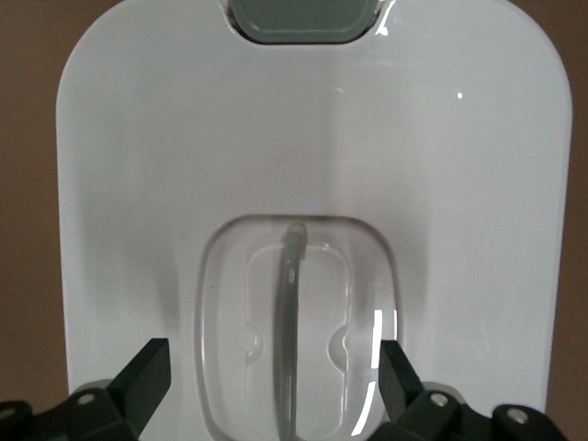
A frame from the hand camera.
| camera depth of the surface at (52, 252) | 17.3cm |
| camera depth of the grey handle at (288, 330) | 16.6cm |
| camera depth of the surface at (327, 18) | 14.5cm |
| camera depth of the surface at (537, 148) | 14.8cm |
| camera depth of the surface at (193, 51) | 15.2cm |
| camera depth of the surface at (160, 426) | 17.9cm |
